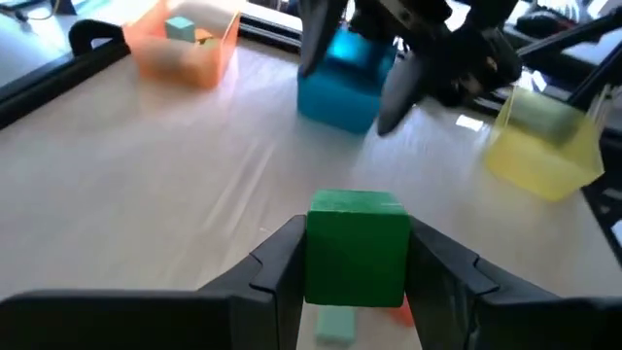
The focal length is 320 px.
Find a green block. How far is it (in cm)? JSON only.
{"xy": [357, 247], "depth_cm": 8.8}
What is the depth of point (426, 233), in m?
0.088
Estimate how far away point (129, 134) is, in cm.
36.6
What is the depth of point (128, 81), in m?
0.433
